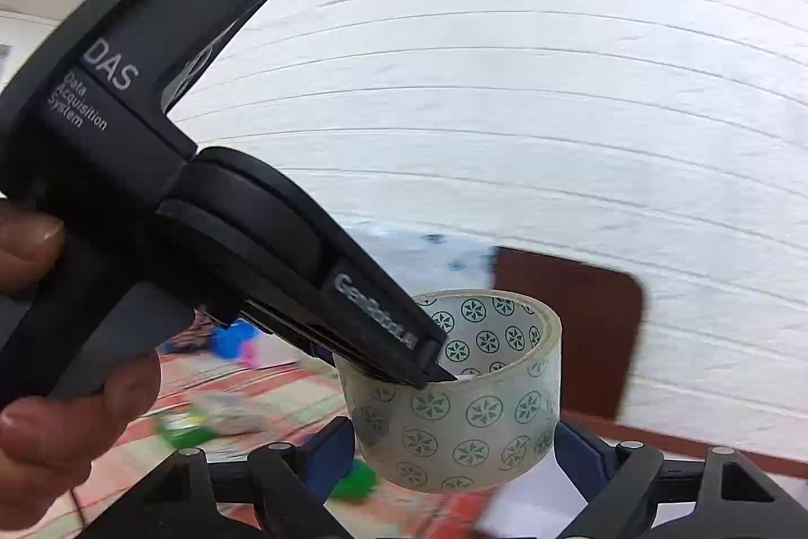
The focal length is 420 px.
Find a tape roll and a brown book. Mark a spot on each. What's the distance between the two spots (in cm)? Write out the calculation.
Tape roll: at (457, 414), depth ≈ 11.0 cm
Brown book: at (582, 324), depth ≈ 53.7 cm
Offset in the image plane ≈ 16.4 cm
Depth offset = 53.7 - 11.0 = 42.7 cm
Straight-line distance = √(offset in the image plane² + depth offset²) = √(16.4² + 42.7²) = 45.7 cm
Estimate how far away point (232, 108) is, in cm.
75.1
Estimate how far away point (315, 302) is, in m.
0.089
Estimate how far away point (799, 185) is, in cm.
42.1
